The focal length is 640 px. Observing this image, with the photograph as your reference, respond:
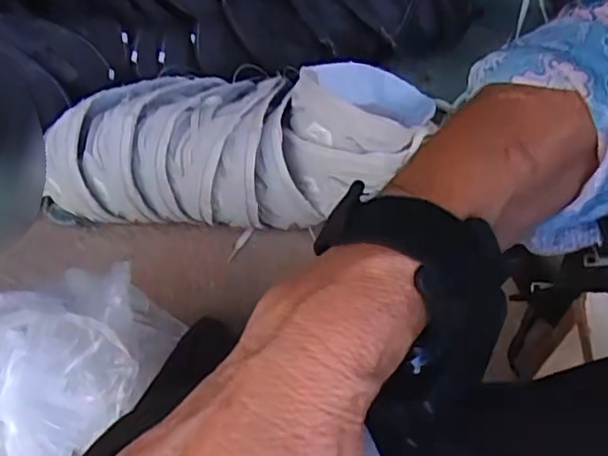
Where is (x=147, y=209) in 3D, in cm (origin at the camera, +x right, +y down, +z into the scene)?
(-16.4, -1.9, 66.8)

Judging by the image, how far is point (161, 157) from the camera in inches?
24.90

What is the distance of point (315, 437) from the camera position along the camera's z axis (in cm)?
17.8

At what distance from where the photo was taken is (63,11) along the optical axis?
70.3 centimetres

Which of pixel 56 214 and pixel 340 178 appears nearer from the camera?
pixel 340 178

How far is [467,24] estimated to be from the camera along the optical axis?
723mm

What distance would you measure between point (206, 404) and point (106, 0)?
23.98 inches

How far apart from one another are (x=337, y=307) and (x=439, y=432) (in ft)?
0.283

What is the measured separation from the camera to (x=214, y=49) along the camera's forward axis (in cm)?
72.0

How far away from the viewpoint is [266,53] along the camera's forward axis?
0.720 meters

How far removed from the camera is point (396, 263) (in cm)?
20.1

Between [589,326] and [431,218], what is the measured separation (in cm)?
30.5

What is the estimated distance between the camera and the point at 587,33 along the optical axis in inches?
9.08

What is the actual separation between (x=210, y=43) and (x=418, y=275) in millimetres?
577

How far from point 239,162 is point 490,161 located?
0.427 metres

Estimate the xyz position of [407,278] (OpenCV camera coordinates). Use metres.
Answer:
(0.033, 0.016, 0.200)

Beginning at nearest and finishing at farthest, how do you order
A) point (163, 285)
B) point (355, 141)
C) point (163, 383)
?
1. point (163, 383)
2. point (355, 141)
3. point (163, 285)

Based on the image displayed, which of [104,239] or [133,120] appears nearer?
[133,120]

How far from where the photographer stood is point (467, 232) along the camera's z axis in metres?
0.210

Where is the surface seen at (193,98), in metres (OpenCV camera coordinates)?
(-0.114, -0.133, 0.659)

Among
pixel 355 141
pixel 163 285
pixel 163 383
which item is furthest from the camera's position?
pixel 163 285

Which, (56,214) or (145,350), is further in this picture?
(56,214)

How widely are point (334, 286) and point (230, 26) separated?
0.580 m
